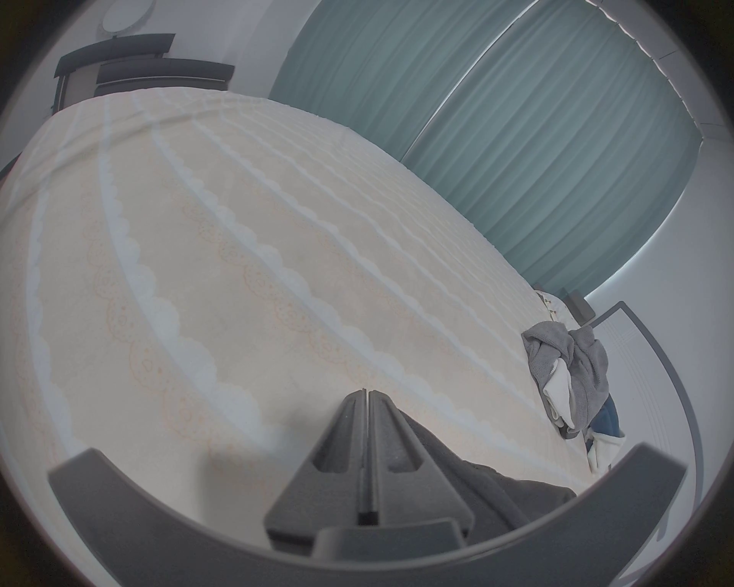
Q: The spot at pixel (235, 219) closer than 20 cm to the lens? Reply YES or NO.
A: YES
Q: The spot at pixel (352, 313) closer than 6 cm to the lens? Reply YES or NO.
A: NO
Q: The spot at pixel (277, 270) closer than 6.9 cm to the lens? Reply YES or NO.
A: NO
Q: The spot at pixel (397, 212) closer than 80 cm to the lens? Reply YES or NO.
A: YES
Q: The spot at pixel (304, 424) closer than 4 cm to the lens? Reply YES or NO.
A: NO
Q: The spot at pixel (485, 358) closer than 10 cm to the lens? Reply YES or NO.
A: NO
